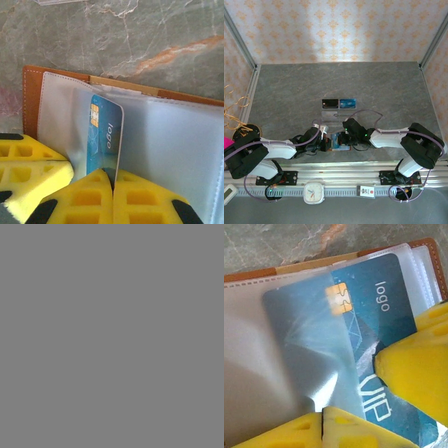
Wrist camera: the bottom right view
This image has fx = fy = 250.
Length of the straight line joining point (344, 312) and the credit card located at (378, 302) (cm)?
Answer:
About 1.6 centimetres
From where this photo was taken, how far away is the credit card located at (378, 302) (cm)?
Answer:
About 10.2 centimetres
How far away from the viewer does point (258, 413) sit (cm)?
Answer:
About 8.3 centimetres
depth of point (397, 386)
(Unit: cm)
Answer:
About 10.0 centimetres
